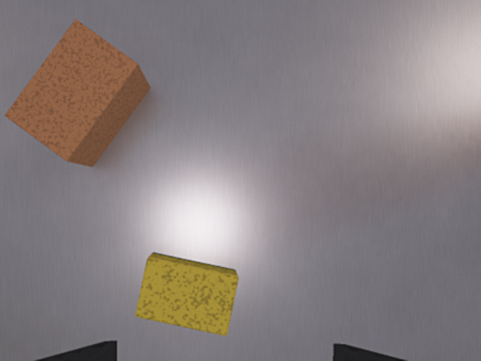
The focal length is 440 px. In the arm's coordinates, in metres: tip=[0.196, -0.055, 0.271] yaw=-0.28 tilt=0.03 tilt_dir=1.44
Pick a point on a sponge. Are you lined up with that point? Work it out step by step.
Sponge: pixel (187, 294)
Going straight down, the gripper lands at: (212, 248)
Offset right in the image ≈ -0.023 m
Offset up in the image ≈ -0.039 m
Image right, in the arm's axes = (cos(yaw), sin(yaw)) = (cos(-0.28), sin(-0.28)) = (0.961, -0.276)
Image up, in the arm's axes = (-sin(yaw), cos(yaw)) = (0.276, 0.961)
Move = offset right · image right + offset up · image up = -0.023 · (0.961, -0.276) + (-0.039) · (0.276, 0.961) = (-0.033, -0.031) m
Goal = tip + move = (0.196, -0.055) + (-0.033, -0.031) = (0.163, -0.086) m
Distance to move = √((-0.033)² + (-0.031)²) = 0.045 m
Lined up (within 0.02 m)? 0.045 ≥ 0.02, so no
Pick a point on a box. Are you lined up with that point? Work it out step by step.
Box: pixel (80, 96)
Going straight down, the gripper lands at: (212, 248)
Offset right in the image ≈ -0.115 m
Offset up in the image ≈ 0.141 m
Image right, in the arm's axes = (cos(yaw), sin(yaw)) = (cos(-0.28), sin(-0.28)) = (0.961, -0.276)
Image up, in the arm's axes = (-sin(yaw), cos(yaw)) = (0.276, 0.961)
Move = offset right · image right + offset up · image up = -0.115 · (0.961, -0.276) + 0.141 · (0.276, 0.961) = (-0.072, 0.167) m
Goal = tip + move = (0.196, -0.055) + (-0.072, 0.167) = (0.124, 0.112) m
Distance to move = √((-0.072)² + 0.167²) = 0.182 m
Lined up (within 0.02 m)? 0.182 ≥ 0.02, so no
